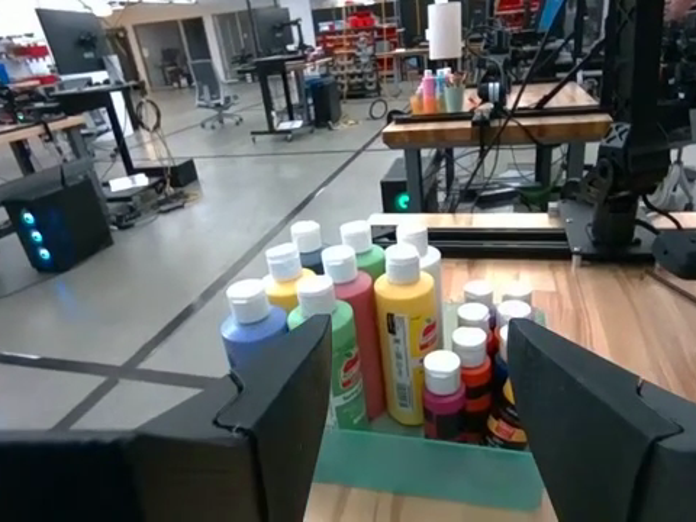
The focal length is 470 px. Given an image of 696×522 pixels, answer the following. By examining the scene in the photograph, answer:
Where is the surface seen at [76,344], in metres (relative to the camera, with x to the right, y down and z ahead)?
(-1.236, 0.381, 2.216)

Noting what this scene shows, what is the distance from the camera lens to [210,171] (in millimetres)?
4746

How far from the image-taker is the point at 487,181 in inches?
106.64

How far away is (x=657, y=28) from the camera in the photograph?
519 mm

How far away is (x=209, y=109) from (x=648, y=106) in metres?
6.372

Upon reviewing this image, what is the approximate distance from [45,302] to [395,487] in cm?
283.2

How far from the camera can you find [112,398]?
183.2 centimetres

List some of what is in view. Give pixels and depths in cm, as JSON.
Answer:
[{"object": "grey concrete floor", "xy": [206, 205], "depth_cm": 385.2}]

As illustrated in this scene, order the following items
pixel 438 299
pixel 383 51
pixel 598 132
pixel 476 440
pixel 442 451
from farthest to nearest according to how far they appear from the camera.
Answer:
pixel 383 51 > pixel 598 132 > pixel 438 299 > pixel 476 440 > pixel 442 451

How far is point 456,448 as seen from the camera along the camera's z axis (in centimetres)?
31.4

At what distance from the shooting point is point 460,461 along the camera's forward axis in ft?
1.048

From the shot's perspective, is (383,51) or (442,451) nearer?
(442,451)

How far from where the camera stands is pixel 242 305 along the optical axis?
0.336m

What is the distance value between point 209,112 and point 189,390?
531.8 cm

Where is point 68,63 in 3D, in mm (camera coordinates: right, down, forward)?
(-1886, -1342, 3305)

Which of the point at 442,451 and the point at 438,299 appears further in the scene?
the point at 438,299

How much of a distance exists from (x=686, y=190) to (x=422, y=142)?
6.796 feet

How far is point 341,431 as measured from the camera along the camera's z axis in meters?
0.343
